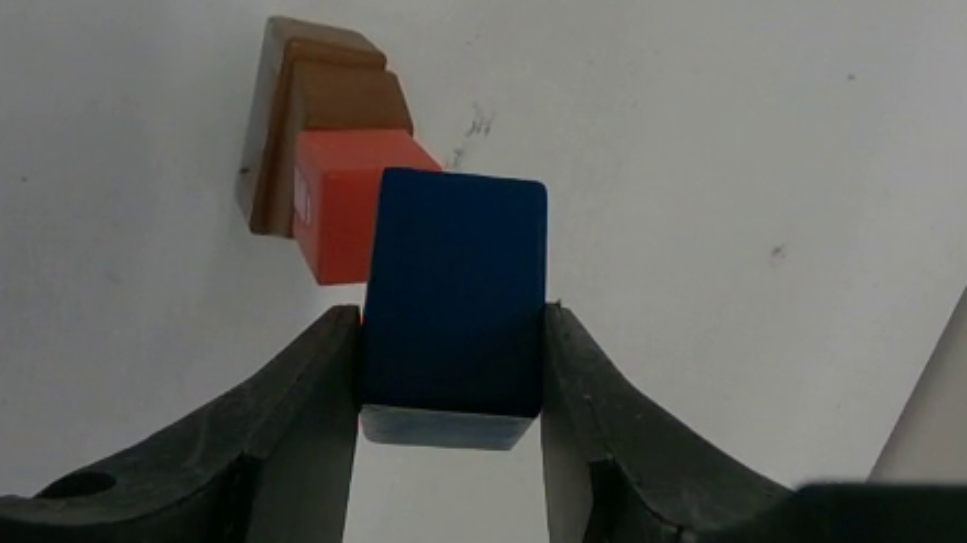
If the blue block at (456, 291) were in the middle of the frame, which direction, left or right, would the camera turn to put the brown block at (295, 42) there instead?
left
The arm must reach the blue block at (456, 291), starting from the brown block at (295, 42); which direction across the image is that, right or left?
right
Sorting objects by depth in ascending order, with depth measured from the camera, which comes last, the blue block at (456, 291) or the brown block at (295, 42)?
the brown block
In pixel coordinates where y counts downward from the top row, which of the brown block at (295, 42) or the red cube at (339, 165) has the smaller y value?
the brown block
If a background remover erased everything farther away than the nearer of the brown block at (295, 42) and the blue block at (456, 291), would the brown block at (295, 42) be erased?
yes
